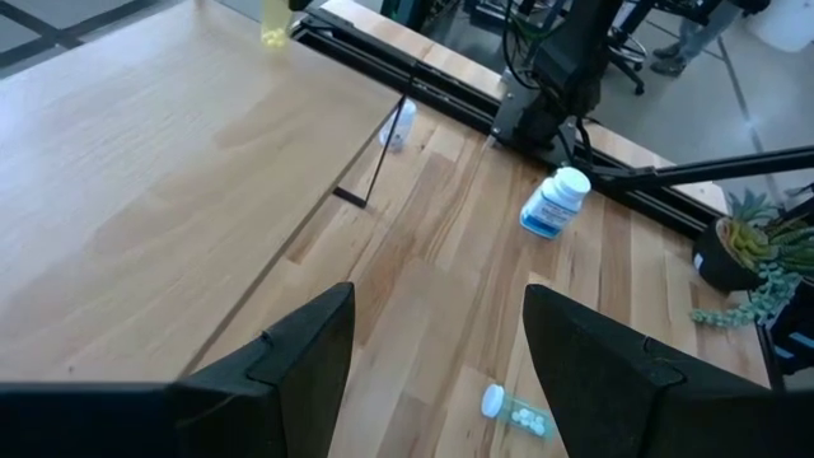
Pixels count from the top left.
Operator: Which half of the frame is the better place to drop a tool that must not touch the part of the shelf board at pixel (140,166), right or left?
(A) right (B) left
Robot: A
Operator: Suppose the lens faces south horizontally: is the shelf board at pixel (140,166) more to the east or west of the image centre?
(A) west (B) east
Robot: B
